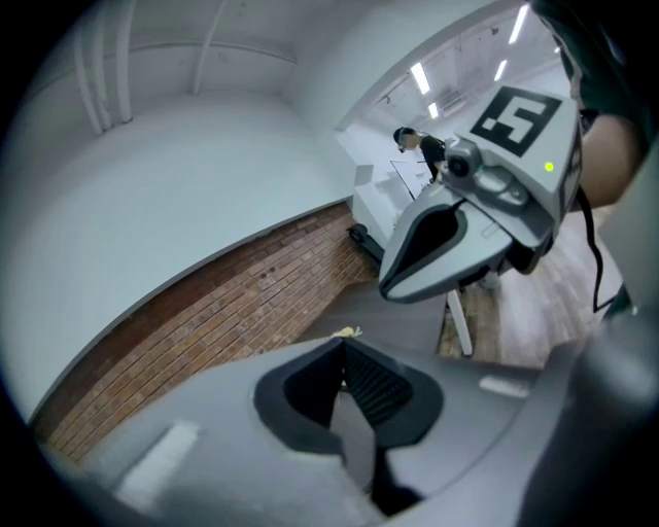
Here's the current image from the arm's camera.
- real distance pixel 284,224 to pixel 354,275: 716 millimetres
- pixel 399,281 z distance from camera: 119 millimetres
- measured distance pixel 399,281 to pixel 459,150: 115 millimetres
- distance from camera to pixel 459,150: 85 millimetres
